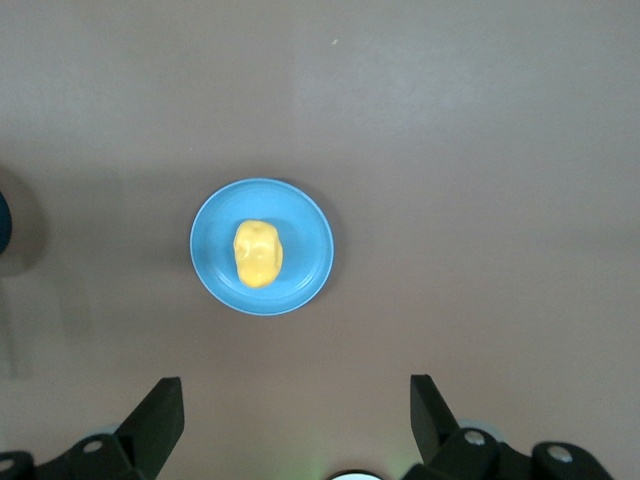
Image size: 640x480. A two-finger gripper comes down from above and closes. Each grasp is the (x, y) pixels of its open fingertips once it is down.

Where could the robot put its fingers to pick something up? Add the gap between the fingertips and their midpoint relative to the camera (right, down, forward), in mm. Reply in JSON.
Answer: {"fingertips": [[231, 254], [290, 249]], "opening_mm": 82, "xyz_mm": [-84, 14, 530]}

